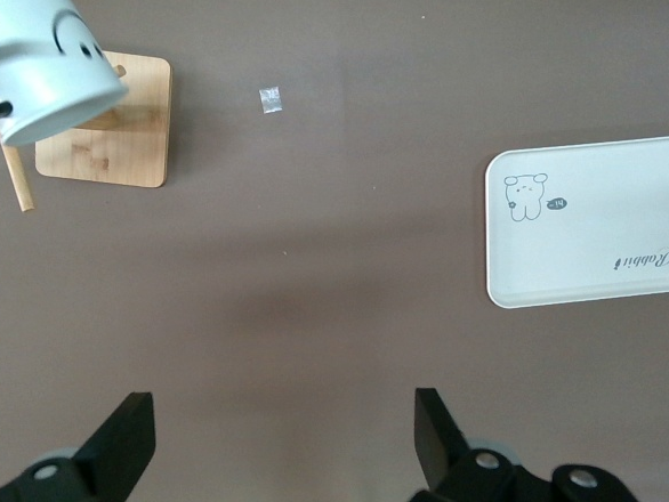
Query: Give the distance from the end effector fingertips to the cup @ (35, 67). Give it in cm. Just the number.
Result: 26.2
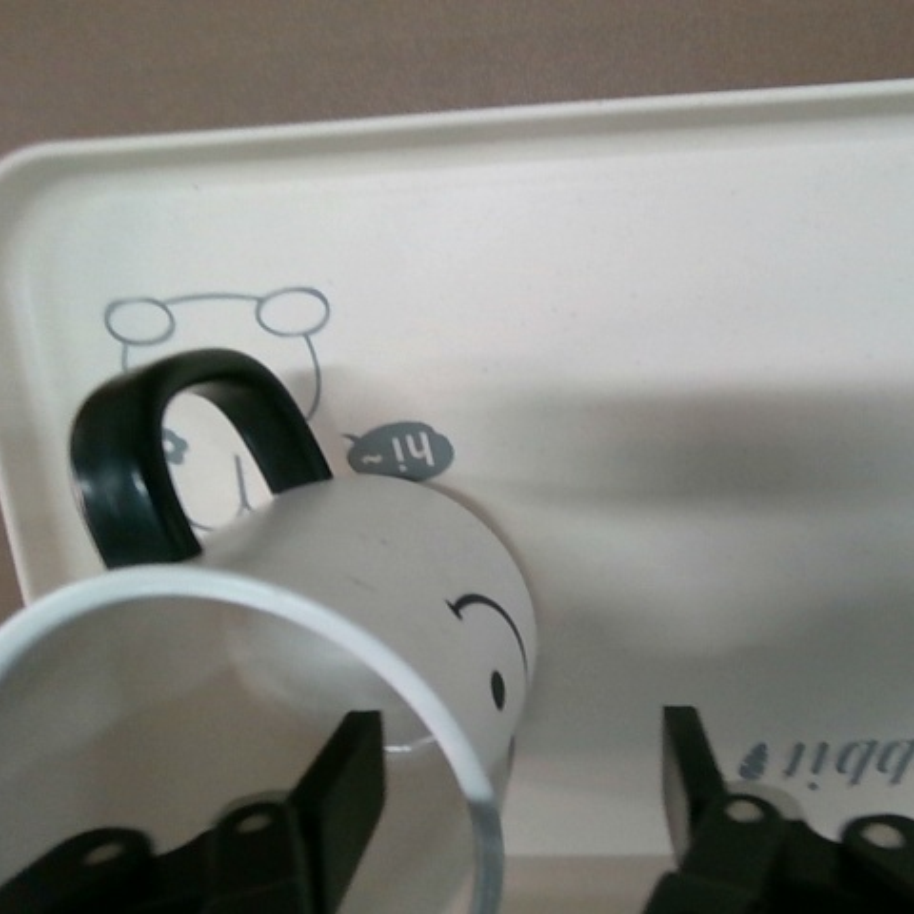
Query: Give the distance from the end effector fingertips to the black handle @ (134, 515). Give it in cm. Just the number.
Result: 9.3
